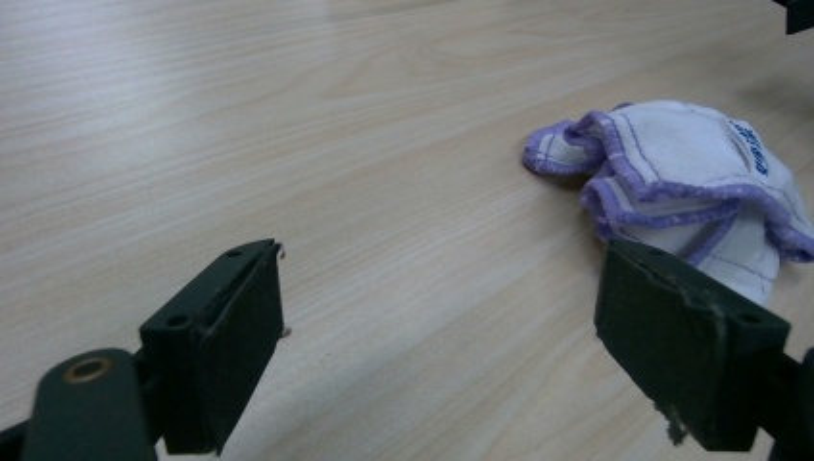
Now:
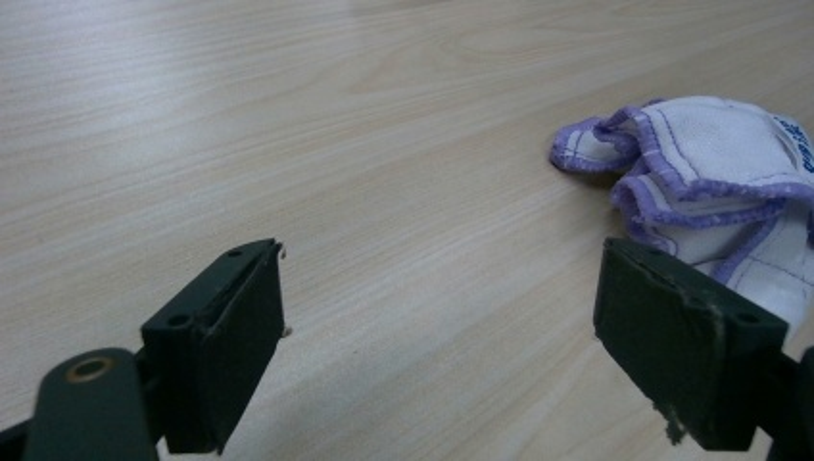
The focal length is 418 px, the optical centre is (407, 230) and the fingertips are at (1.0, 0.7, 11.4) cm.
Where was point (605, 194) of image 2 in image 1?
[575, 196]
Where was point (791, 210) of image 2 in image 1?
[748, 210]
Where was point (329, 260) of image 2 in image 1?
[303, 263]
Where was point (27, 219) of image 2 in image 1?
out of view
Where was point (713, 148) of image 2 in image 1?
[672, 151]
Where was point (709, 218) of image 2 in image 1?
[669, 218]
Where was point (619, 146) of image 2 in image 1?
[587, 150]
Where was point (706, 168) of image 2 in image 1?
[666, 170]
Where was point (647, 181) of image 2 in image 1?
[613, 183]
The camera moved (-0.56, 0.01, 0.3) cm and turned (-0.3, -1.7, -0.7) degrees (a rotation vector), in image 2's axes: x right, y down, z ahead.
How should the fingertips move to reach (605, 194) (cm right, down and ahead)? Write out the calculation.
In image 1: (575, 196)
Lens distortion: small
With the camera's turn undone = (575, 196) rotated by (0.3, 1.7, 0.7) degrees = (590, 196)
Disparity in x = 590 − 605 = -15 px
Pixels from centre = 590 − 407 = 183 px
Depth = (focal length × move right − pixels from centre × move ahead) / disparity = (418 × (-0.56) − 183 × 0.3) / (-15) = (-234.08 − 54.9) / (-15) = -288.98 / (-15) = 19.3 cm
Right of the camera = (x − centre x) × depth / focal length = (605 − 407) × 19.3 / 418 = 9.1 cm
Down from the camera = (y − centre y) × depth / focal length = (194 − 230) × 19.3 / 418 = -1.7 cm
From the fingertips = (right, down, depth) − fingertips = (9.1, -1.7, 19.3) − (1.0, 0.7, 11.4) = (8.1, -2.4, 7.9) cm
Between the fingers? no
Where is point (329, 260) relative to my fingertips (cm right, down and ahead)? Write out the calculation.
In image 1: (303, 263)
Lens distortion: small
With the camera's turn undone = (303, 263) rotated by (0.3, 1.7, 0.7) degrees = (316, 259)
Disparity in x = 316 − 329 = -13 px
Pixels from centre = 316 − 407 = -91 px
Depth = (focal length × move right − pixels from centre × move ahead) / disparity = (418 × (-0.56) − (-91) × 0.3) / (-13) = (-234.08 − (-27.3)) / (-13) = -206.78 / (-13) = 15.9 cm
Right of the camera = (x − centre x) × depth / focal length = (329 − 407) × 15.9 / 418 = -3.0 cm
Down from the camera = (y − centre y) × depth / focal length = (260 − 230) × 15.9 / 418 = 1.1 cm
From the fingertips = (right, down, depth) − fingertips = (-3.0, 1.1, 15.9) − (1.0, 0.7, 11.4) = (-4.0, 0.4, 4.5) cm
Between the fingers? no
